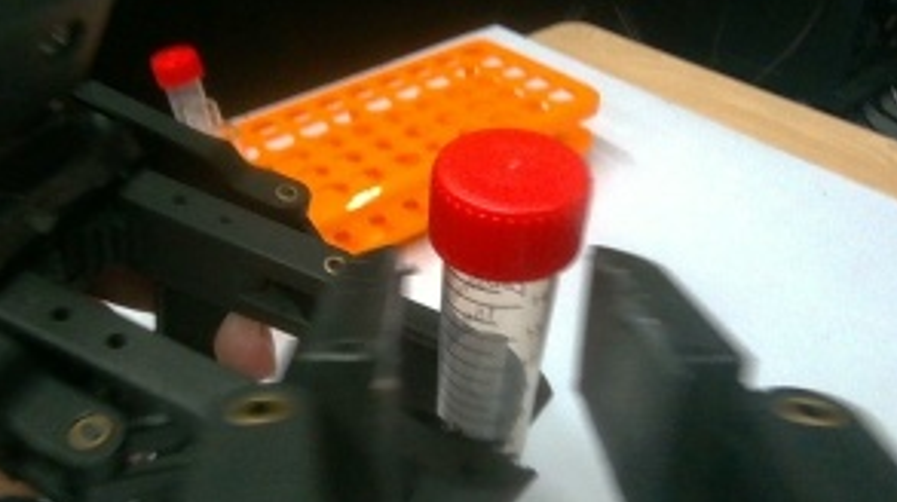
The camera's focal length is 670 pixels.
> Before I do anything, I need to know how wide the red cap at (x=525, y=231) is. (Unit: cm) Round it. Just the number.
2
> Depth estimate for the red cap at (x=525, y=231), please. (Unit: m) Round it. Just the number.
0.09
